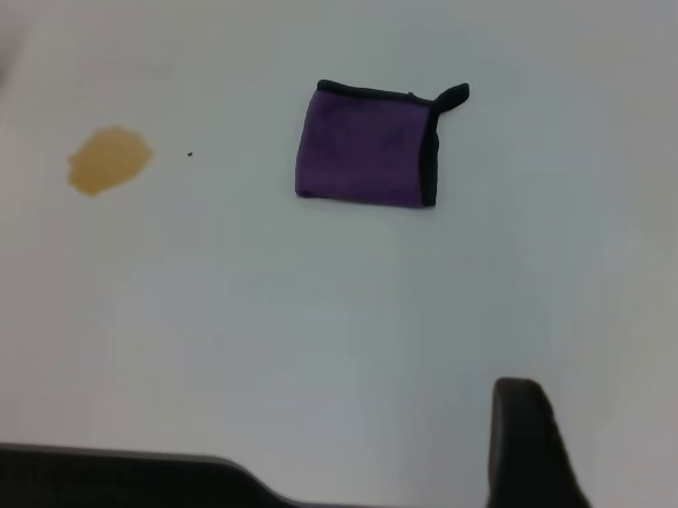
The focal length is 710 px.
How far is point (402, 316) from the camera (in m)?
0.519
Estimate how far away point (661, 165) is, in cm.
59.2
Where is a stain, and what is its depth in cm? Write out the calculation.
Location: (109, 159)
Edges: (72, 186), (141, 135)
Size in pixels = √((141 − 72)² + (186 − 135)²) = 86 px
Actual size ≈ 7.0 cm
Depth = focal length × actual size ÷ size in pixels = 710 × 7.0 ÷ 86 = 57.8 cm
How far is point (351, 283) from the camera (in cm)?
53.3
